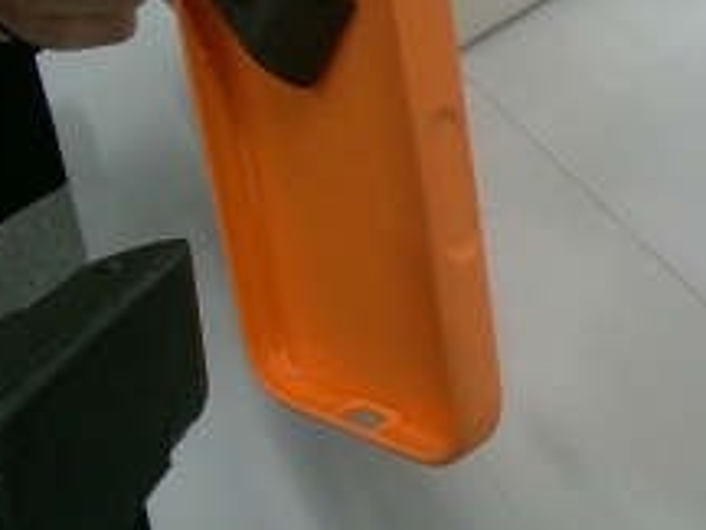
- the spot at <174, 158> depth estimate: 388 mm
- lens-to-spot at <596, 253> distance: 252 mm
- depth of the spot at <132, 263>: 86 mm
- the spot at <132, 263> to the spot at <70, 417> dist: 22 mm
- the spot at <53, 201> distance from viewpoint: 1613 mm
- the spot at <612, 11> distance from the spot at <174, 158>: 234 mm
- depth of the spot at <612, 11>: 320 mm
